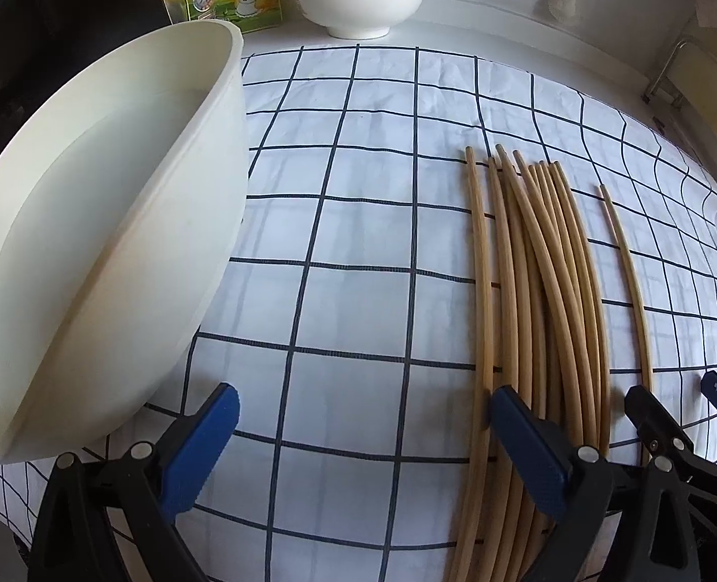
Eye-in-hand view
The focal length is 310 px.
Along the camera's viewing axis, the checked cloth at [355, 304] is 130 mm out.
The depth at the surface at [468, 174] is 157 mm.
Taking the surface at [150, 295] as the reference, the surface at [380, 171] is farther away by 87 mm.
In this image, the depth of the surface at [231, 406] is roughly 100 mm.
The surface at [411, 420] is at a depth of 112 mm.
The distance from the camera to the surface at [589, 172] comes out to 166 mm.
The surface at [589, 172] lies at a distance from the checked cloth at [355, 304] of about 193 mm.
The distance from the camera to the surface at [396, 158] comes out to 163 mm.
